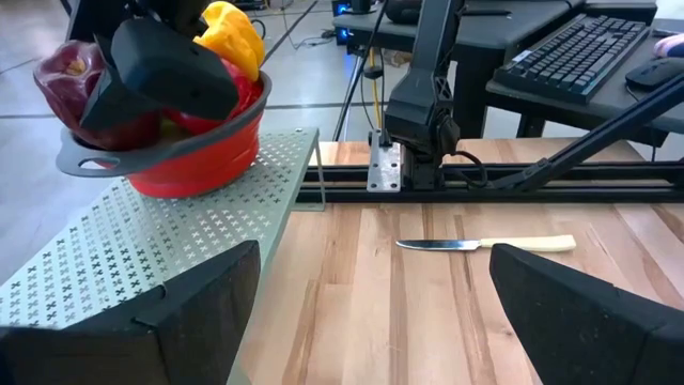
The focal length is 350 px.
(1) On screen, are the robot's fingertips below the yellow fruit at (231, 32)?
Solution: Yes.
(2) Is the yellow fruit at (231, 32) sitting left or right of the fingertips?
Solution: Left, as far as I can tell.
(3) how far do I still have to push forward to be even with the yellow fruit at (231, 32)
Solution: 26.3 cm.
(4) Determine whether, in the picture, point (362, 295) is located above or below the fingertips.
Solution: Point (362, 295) appears below the fingertips in the picture.
